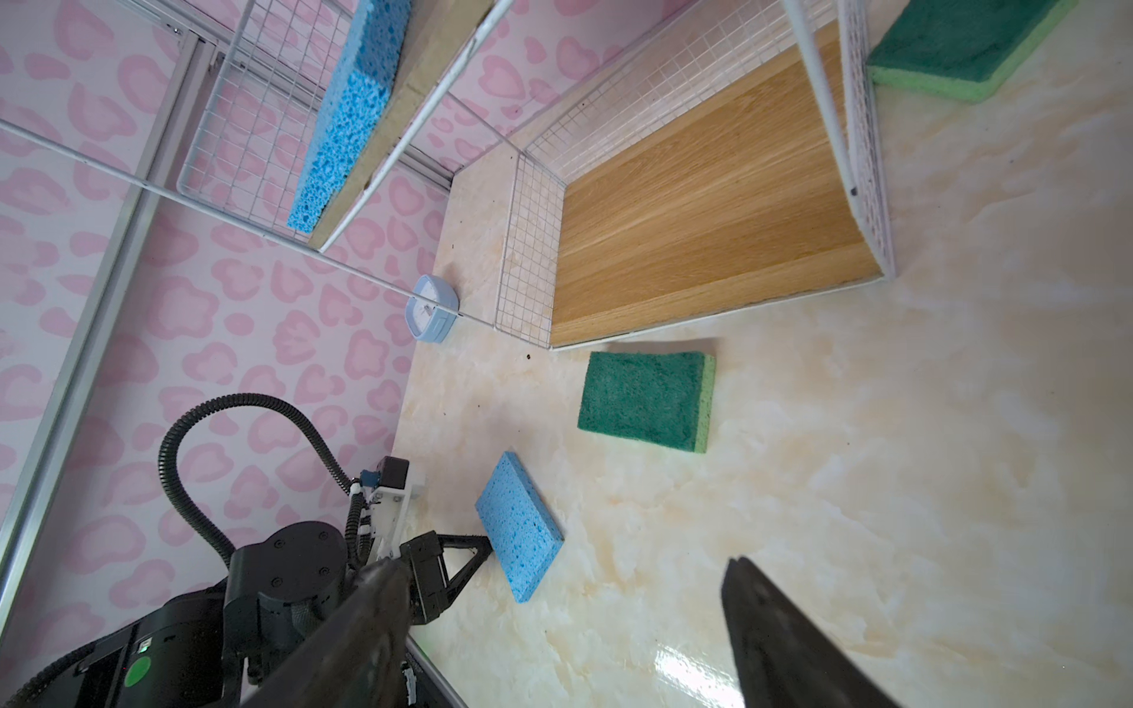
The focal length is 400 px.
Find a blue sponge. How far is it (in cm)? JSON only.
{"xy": [517, 520], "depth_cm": 40.5}
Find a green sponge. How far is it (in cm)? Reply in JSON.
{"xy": [647, 394], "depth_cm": 32.0}
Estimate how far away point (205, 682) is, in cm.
26.3
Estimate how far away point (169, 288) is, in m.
0.578
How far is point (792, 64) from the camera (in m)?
0.307
